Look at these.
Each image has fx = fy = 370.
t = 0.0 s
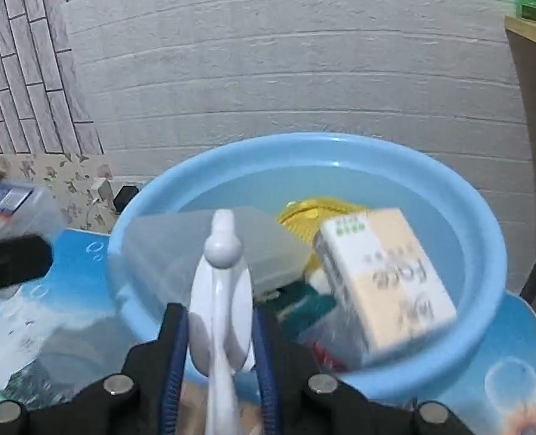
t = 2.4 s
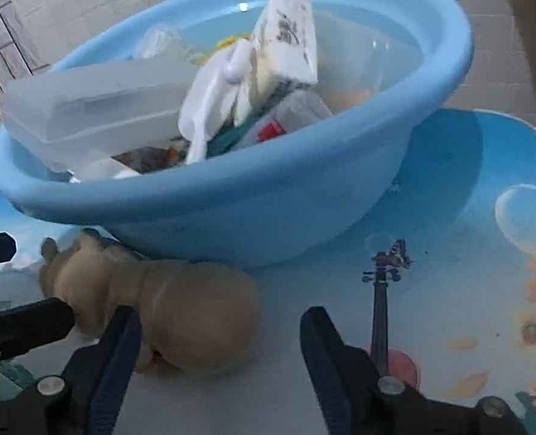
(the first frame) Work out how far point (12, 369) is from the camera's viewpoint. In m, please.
Depth: 0.239 m.
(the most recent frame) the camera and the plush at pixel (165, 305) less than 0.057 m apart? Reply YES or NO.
NO
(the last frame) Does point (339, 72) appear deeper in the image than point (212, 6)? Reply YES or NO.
NO
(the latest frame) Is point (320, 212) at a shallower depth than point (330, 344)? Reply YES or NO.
NO
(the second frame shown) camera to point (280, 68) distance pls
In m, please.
Somewhere near 0.135 m.
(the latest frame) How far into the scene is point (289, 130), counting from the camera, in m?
The depth is 0.116 m.
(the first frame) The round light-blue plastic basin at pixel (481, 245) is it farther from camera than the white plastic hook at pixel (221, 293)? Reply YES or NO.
YES
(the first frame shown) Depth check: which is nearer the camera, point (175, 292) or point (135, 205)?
Point (175, 292) is closer.
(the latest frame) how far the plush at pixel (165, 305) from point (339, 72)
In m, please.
About 0.115 m apart.
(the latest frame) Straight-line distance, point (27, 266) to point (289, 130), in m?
Roughly 0.220 m in a straight line.
